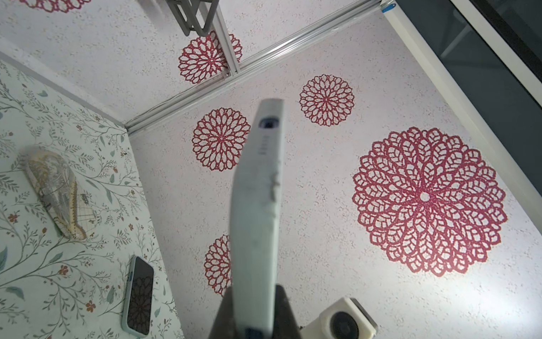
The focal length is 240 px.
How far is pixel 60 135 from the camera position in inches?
18.35

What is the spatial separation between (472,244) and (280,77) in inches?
27.38

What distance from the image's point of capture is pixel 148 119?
77.9cm

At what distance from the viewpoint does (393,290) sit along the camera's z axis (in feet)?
2.17

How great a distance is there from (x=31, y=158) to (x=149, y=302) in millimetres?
350

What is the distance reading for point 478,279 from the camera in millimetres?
649

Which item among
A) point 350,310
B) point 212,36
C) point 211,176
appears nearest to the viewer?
point 350,310

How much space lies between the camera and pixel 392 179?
70.6 centimetres

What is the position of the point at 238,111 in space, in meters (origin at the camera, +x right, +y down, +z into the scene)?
(-0.111, -0.183, 0.785)

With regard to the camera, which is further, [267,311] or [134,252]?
[134,252]

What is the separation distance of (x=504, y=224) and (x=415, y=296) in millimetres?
290

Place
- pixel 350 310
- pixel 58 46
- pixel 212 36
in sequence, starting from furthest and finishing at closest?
1. pixel 212 36
2. pixel 58 46
3. pixel 350 310

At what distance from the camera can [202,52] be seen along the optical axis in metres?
0.67

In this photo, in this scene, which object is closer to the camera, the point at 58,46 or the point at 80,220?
the point at 80,220

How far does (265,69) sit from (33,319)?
0.77 metres

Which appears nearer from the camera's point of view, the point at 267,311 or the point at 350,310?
the point at 267,311

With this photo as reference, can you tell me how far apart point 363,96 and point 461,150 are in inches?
11.80

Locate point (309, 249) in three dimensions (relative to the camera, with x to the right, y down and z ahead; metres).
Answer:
(0.106, 0.215, 0.697)

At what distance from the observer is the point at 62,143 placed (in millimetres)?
464

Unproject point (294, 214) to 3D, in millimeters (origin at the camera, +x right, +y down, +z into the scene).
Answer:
(65, 125, 716)

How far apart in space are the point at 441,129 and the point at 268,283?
2.711 feet

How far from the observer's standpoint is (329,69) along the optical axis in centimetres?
77.6

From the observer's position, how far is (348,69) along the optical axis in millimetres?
770
